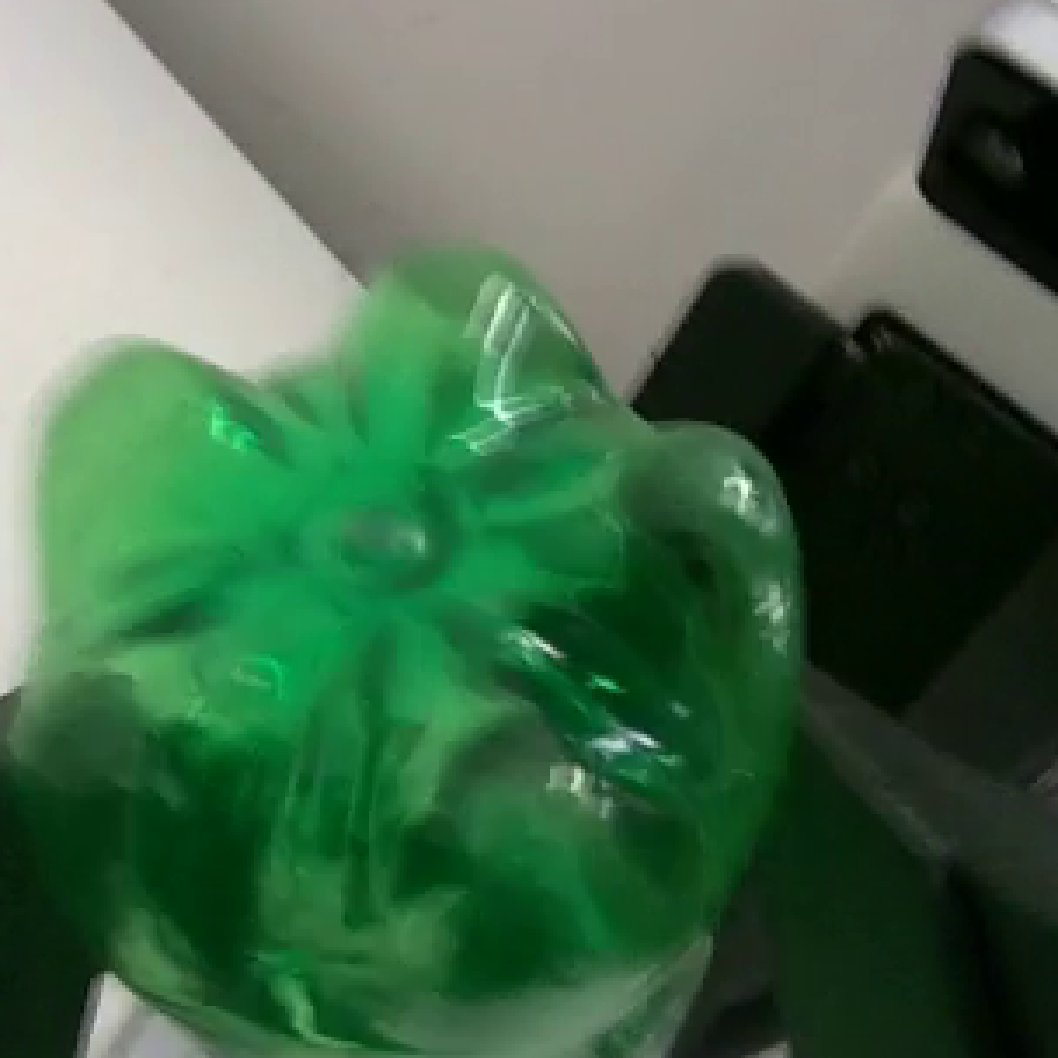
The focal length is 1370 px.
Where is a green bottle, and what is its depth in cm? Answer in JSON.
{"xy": [398, 732], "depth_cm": 10.1}
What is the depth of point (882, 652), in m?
0.225
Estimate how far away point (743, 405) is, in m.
0.223
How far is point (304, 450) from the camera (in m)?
0.118
